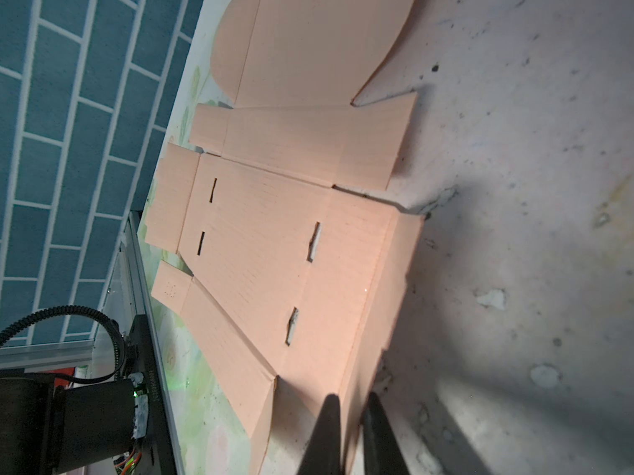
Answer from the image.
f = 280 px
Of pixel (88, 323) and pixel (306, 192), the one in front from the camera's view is pixel (306, 192).
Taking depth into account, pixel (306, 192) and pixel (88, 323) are 628 millimetres apart.
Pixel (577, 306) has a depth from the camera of 68 millimetres.
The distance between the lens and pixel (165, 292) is 281 millimetres.
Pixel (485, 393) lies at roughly 82 millimetres from the camera.
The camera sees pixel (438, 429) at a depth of 91 millimetres.
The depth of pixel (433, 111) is 109 millimetres.
